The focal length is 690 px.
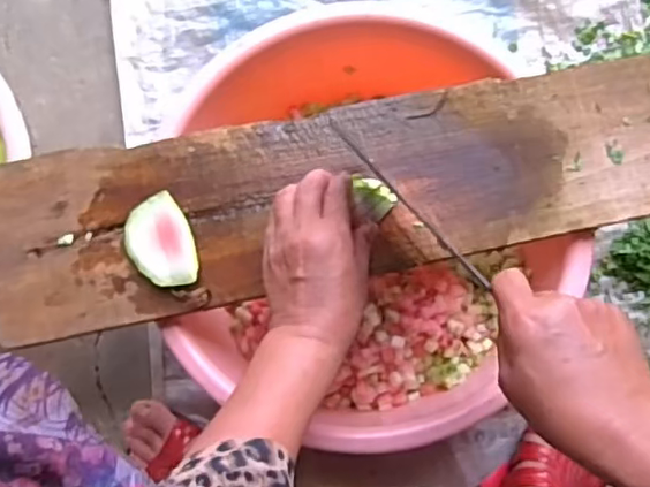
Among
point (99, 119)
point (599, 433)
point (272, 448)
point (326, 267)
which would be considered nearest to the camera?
point (599, 433)

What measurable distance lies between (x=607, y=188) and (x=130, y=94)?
51.3 cm

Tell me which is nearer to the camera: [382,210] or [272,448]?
[272,448]

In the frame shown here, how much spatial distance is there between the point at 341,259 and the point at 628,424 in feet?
0.703

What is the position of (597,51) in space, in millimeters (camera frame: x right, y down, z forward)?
(290, -205, 756)

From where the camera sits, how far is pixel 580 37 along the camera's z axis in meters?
0.762

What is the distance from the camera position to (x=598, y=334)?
386mm

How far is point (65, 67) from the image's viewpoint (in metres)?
0.810

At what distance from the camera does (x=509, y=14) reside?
774 millimetres

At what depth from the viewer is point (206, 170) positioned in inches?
23.50

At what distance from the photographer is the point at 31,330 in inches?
23.23

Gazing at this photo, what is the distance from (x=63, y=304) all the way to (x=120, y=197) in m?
0.104

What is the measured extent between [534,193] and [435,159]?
0.086m

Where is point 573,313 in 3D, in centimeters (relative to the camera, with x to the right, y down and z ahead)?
(14.0, 4.0, 39.3)

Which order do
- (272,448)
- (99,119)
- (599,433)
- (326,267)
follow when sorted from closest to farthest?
(599,433) < (272,448) < (326,267) < (99,119)

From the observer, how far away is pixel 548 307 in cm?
39.6

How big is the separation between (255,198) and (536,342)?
0.286m

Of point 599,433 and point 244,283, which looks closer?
point 599,433

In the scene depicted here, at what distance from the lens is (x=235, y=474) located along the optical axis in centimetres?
38.5

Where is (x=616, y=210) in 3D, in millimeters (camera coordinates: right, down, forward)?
(237, -27, 571)

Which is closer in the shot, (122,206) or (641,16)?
(122,206)

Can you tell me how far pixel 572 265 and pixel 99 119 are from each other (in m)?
0.532

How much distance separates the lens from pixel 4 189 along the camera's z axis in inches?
24.11
